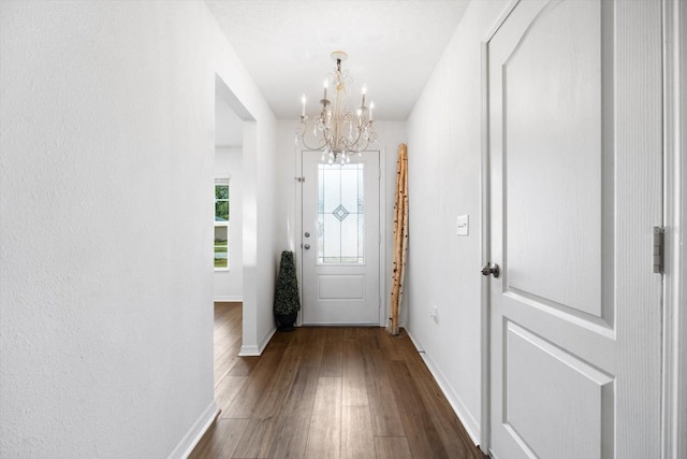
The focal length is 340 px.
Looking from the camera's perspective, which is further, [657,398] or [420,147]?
[420,147]

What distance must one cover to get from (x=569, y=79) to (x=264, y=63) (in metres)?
2.22

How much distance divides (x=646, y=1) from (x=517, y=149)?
634 mm

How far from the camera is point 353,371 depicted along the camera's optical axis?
269 cm

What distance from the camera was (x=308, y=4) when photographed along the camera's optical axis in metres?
1.94

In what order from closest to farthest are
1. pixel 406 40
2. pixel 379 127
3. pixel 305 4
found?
pixel 305 4
pixel 406 40
pixel 379 127

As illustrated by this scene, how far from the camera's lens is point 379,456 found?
167 centimetres

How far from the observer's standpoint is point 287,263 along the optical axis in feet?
12.4

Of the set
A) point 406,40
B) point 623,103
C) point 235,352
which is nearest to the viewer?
point 623,103

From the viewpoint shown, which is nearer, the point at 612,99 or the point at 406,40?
the point at 612,99

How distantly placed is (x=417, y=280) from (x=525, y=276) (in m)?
2.12

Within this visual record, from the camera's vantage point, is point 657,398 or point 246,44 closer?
point 657,398

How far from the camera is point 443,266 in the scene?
8.05ft

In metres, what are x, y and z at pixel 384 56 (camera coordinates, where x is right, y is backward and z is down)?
(0.31, -2.53, -1.30)

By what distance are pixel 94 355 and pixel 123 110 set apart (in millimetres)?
840

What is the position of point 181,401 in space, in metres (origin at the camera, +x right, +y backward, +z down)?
(-0.79, -1.65, 0.84)

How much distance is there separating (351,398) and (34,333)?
183cm

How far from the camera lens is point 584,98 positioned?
39.7 inches

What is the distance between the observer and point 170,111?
1.54m

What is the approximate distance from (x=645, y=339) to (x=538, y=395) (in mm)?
569

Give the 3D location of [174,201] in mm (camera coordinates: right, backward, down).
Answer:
(-797, -1587, -132)

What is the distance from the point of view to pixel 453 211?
7.29 feet

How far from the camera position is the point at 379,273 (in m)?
4.05
